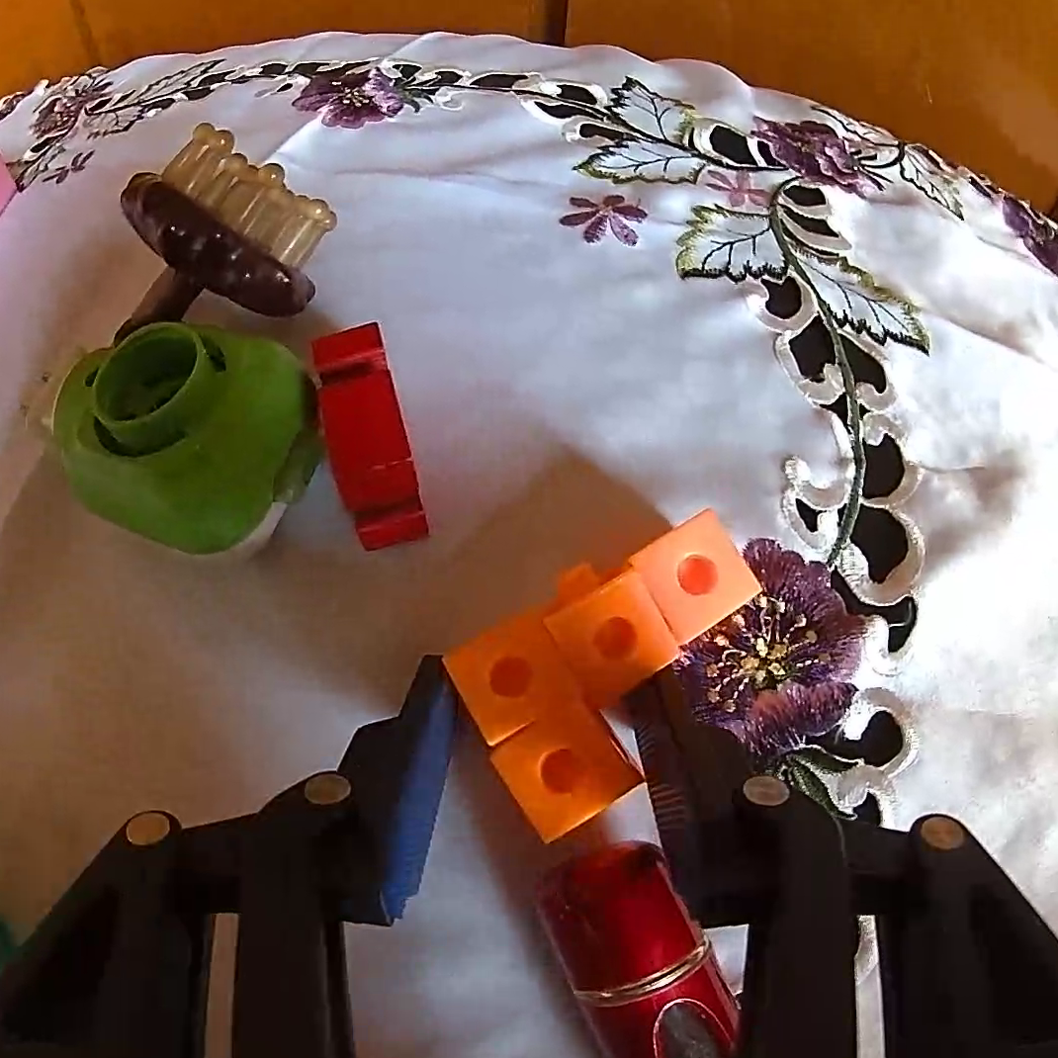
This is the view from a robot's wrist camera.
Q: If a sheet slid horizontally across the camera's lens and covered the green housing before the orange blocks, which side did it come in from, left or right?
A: left
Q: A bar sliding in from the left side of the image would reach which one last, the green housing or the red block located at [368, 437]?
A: the red block
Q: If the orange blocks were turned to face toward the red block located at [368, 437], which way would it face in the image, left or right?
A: left
